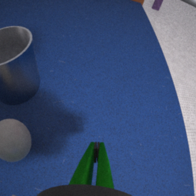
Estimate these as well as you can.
In this image, the depth of the ball at (11, 140) is roughly 14.7 cm.
Of pixel (19, 50) and the mug at (13, 73), the more remote from the camera is pixel (19, 50).
The direct distance between the mug at (13, 73) and the ball at (11, 140) works out to 8.4 cm.
Pixel (119, 60) is at a depth of 32.0 cm.
Of the pair pixel (151, 47) and pixel (153, 133), the one farther out is pixel (151, 47).
Straight-line distance, pixel (127, 77) to pixel (153, 133): 12.2 cm.
Pixel (90, 48) lies at roughly 32.5 cm from the camera.
